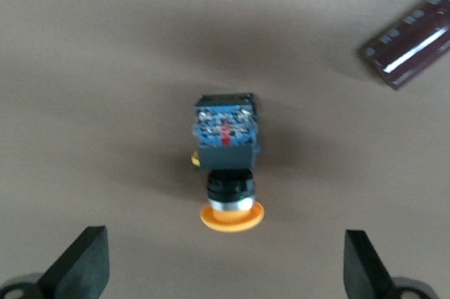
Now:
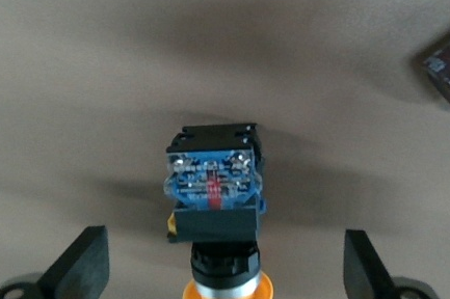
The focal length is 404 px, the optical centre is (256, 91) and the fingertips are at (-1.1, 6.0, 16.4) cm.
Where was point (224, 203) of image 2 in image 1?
[232, 141]
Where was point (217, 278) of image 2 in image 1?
[225, 194]
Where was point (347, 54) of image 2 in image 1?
[314, 47]
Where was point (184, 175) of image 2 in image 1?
[205, 122]
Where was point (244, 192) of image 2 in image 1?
[245, 134]
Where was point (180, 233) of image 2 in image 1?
[201, 164]
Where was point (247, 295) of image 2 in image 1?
[246, 209]
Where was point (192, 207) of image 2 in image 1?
[211, 144]
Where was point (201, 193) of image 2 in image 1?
[216, 135]
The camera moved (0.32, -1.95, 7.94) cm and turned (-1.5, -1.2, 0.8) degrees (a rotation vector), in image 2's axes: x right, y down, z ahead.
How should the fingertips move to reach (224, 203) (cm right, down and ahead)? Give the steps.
Same point in image 1: (232, 141)
Lens distortion: small
Corrected for the turn = (232, 141) rotated by (1.5, 1.2, -0.8) degrees = (241, 131)
Disparity in y = 131 - 203 = -72 px
Pixels from centre = 131 - 91 = 40 px
Depth = (focal length * move down - pixels from centre * move ahead) / disparity = (404 * (-1.95) - 40 * 7.94) / (-72) = (-787.8 - 317.6) / (-72) = -1105.4 / (-72) = 15.4 cm
Right of the camera = (x - centre x) * depth / focal length = (224 - 256) * 15.4 / 404 = -1.2 cm
Down from the camera = (y - centre y) * depth / focal length = (203 - 91) * 15.4 / 404 = 4.3 cm
From the fingertips = (right, down, depth) - fingertips = (-1.2, 4.3, 15.4) - (-1.1, 6.0, 16.4) = (-0.1, -1.7, -1.0) cm
If I closed now, would that point be between the fingertips? no
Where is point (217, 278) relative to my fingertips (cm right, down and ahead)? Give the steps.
Same point in image 1: (225, 194)
Lens distortion: small
Corrected for the turn = (225, 194) rotated by (1.5, 1.2, -0.8) degrees = (235, 183)
Disparity in y = 183 - 278 = -95 px
Pixels from centre = 183 - 91 = 92 px
Depth = (focal length * move down - pixels from centre * move ahead) / disparity = (404 * (-1.95) - 92 * 7.94) / (-95) = (-787.8 - 730.48) / (-95) = -1518.28 / (-95) = 16.0 cm
Right of the camera = (x - centre x) * depth / focal length = (217 - 256) * 16.0 / 404 = -1.5 cm
Down from the camera = (y - centre y) * depth / focal length = (278 - 91) * 16.0 / 404 = 7.4 cm
From the fingertips = (right, down, depth) - fingertips = (-1.5, 7.4, 16.0) - (-1.1, 6.0, 16.4) = (-0.4, 1.4, -0.4) cm
If I closed now, would that point be between the fingertips? maybe
